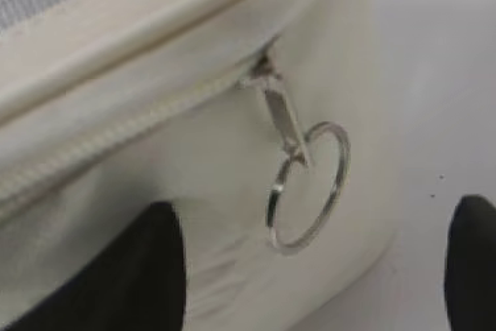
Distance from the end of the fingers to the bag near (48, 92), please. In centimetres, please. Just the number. 5.7
